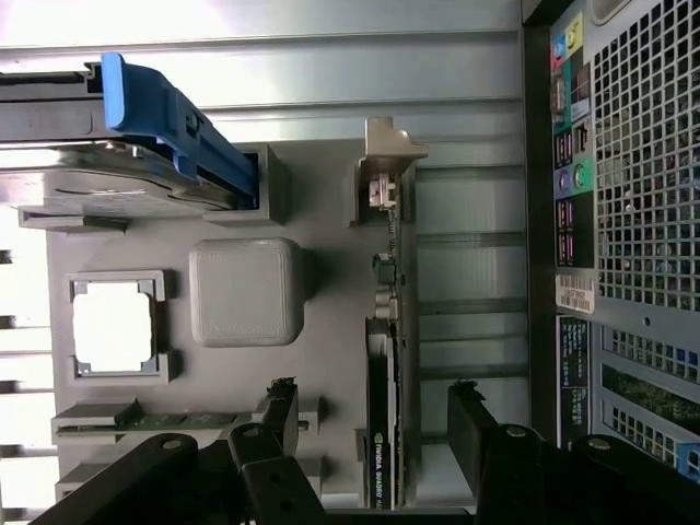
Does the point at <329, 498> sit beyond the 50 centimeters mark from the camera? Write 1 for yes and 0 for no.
0
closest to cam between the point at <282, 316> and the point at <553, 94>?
The point at <282, 316>.
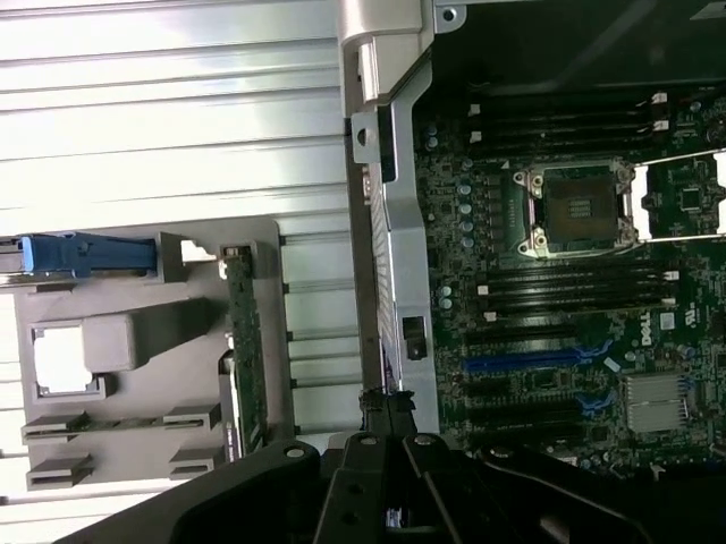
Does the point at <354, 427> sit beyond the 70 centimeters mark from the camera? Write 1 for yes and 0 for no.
0
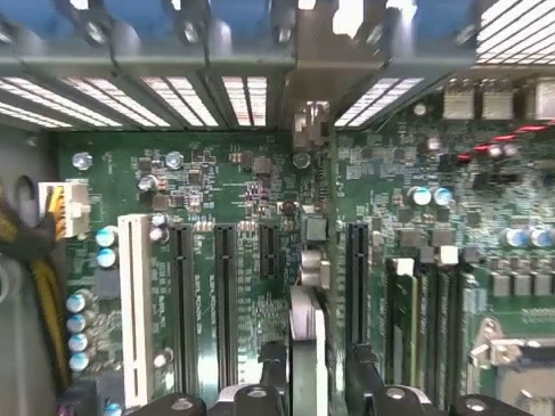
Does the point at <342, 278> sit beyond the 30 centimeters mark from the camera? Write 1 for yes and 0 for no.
0
